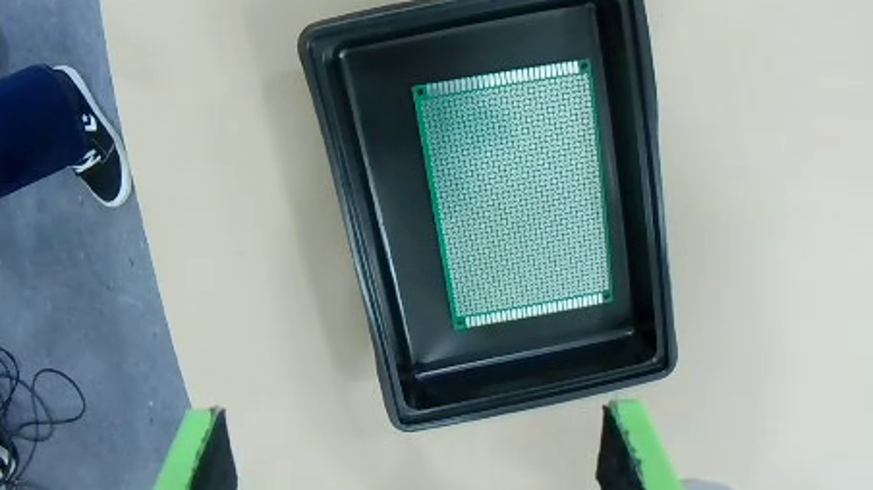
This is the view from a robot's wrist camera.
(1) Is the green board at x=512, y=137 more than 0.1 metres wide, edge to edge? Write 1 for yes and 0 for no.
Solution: 0
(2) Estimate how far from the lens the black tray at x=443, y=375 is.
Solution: 33.5 centimetres.
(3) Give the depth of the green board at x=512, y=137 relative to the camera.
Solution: 30.4 centimetres.
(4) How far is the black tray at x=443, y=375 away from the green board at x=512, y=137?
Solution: 12.1 centimetres.
